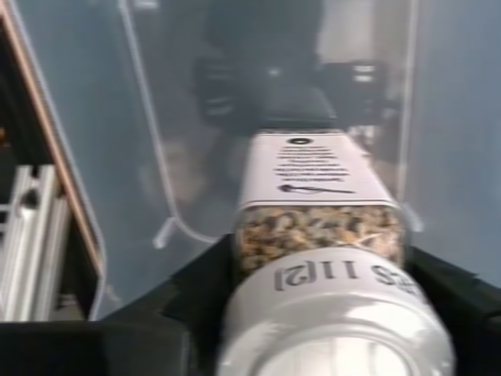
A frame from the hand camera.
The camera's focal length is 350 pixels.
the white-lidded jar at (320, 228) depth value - 8.2 cm.
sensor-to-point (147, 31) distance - 16.0 cm.
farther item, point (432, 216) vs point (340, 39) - Point (432, 216).
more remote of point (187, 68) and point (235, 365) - Point (187, 68).
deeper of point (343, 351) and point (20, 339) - Point (343, 351).
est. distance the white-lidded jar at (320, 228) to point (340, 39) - 10.7 cm.
